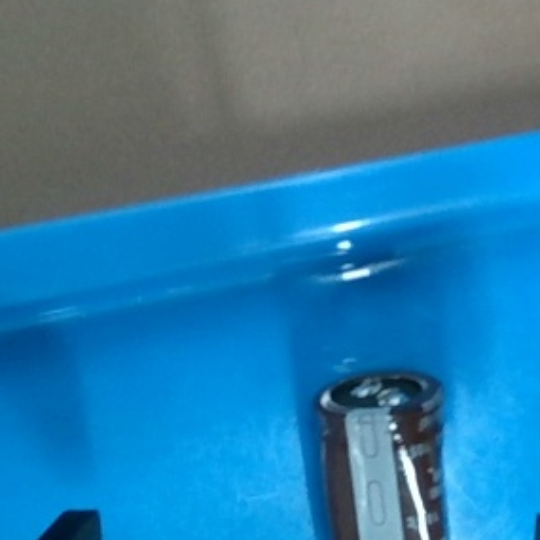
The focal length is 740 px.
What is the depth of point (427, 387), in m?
0.17
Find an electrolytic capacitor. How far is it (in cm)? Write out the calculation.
Position in the image: (381, 419)
Edge pixels: (331, 523), (444, 513)
Size in the image = √((444 - 331)² + (523 - 513)²) = 113 px
Actual size ≈ 2.5 cm
Distance from the camera = focal length · actual size / size in the image = 740 · 2.5 / 113 = 16.4 cm
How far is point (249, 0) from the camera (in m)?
0.17
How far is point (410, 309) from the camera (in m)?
0.18
